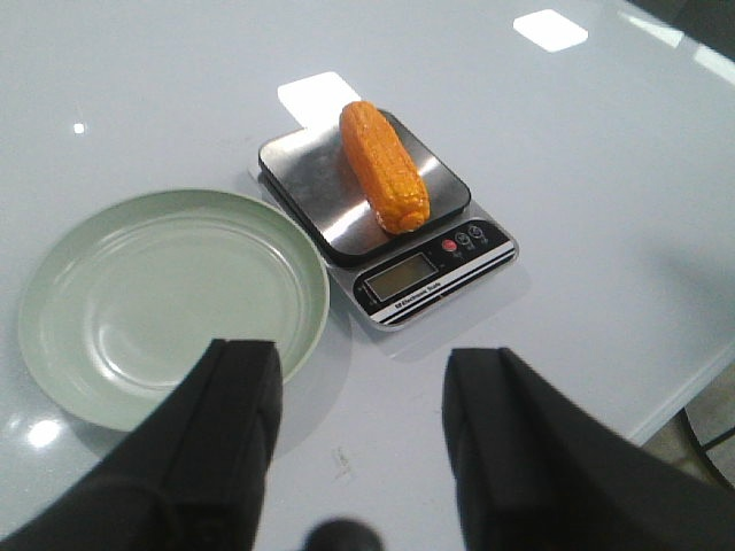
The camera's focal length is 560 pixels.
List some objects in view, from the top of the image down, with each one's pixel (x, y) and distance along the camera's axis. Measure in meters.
digital kitchen scale: [392, 280], 0.413 m
light green plate: [126, 303], 0.396 m

